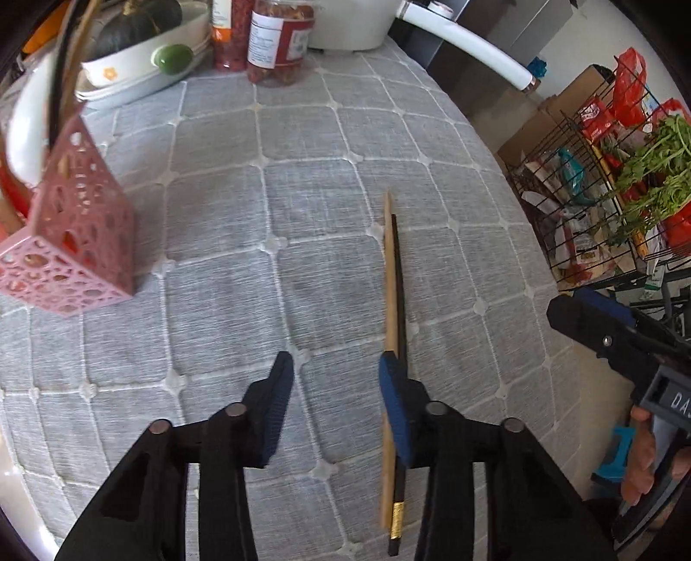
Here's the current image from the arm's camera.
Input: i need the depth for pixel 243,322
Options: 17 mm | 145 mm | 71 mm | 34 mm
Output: 145 mm
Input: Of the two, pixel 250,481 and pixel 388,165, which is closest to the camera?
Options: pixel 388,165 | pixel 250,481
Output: pixel 250,481
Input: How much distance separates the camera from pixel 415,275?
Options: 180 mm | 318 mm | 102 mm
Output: 180 mm
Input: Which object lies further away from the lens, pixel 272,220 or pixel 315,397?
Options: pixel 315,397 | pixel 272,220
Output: pixel 272,220
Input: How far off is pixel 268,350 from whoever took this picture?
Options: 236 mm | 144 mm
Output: 144 mm
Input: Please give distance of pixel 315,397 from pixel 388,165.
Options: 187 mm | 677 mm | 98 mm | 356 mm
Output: 187 mm
